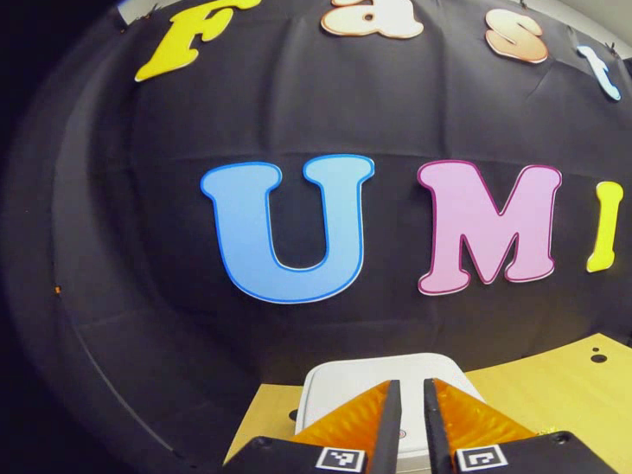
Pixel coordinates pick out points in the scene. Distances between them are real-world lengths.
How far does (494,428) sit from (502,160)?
1.906ft

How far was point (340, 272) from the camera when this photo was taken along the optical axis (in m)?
0.54

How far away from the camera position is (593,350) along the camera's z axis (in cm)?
44.6

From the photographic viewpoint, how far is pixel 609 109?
370mm

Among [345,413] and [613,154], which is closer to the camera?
[345,413]

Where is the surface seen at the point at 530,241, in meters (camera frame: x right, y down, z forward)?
(0.465, 0.010, 0.475)

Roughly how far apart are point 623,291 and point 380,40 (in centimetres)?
109.8

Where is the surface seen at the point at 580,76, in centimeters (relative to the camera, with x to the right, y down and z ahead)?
(67.0, -55.3, 37.5)

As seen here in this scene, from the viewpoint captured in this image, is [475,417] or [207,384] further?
[207,384]

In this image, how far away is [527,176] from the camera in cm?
45.3

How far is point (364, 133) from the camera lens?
0.50m

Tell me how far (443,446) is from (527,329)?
28.21 inches

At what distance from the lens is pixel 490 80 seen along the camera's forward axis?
439 mm

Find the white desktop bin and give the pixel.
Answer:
[350,374]

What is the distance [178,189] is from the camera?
1.779 feet

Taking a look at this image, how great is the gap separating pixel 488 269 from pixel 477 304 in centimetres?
10.3

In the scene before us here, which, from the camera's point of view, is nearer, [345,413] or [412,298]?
[345,413]

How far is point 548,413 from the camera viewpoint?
331mm
